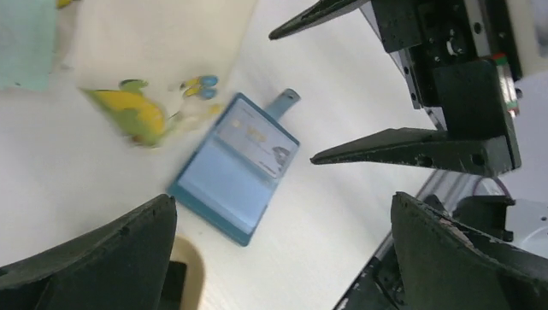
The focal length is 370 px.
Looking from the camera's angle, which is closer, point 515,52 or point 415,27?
point 515,52

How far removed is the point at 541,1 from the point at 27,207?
1.218ft

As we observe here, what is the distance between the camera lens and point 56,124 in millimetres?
345

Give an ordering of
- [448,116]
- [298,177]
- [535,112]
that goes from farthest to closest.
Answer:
[535,112], [298,177], [448,116]

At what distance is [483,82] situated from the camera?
18.7 cm

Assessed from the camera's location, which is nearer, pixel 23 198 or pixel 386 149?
pixel 386 149

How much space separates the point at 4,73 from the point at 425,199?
1.841ft

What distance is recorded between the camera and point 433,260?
0.336 ft

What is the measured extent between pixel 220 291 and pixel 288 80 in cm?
28.6

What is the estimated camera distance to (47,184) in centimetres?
32.7

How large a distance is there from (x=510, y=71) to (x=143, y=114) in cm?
18.9

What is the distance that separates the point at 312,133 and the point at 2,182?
13.44 inches

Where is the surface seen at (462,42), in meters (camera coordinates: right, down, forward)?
(0.108, -0.065, 0.206)

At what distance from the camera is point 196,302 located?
326 millimetres

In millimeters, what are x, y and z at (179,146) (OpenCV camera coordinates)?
(-100, -9, 400)

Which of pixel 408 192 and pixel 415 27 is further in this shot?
pixel 408 192

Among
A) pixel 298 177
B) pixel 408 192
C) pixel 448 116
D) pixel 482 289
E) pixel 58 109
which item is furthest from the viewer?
pixel 408 192

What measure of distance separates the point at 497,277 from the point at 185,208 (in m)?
0.341

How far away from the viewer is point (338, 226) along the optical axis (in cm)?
48.1

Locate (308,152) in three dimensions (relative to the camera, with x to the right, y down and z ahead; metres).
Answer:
(0.046, -0.003, 0.491)

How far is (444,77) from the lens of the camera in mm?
211

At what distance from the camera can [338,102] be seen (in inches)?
21.67

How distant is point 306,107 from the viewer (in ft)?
1.686
